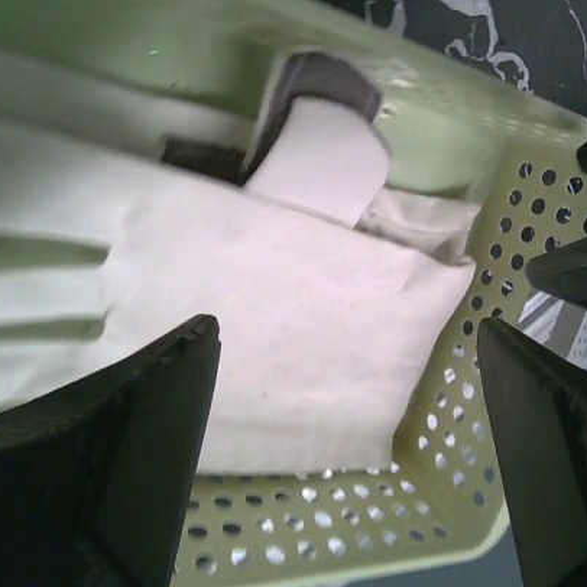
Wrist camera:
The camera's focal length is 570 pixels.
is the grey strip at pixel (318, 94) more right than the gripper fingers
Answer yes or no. No
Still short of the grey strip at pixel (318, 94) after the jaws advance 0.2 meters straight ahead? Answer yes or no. No
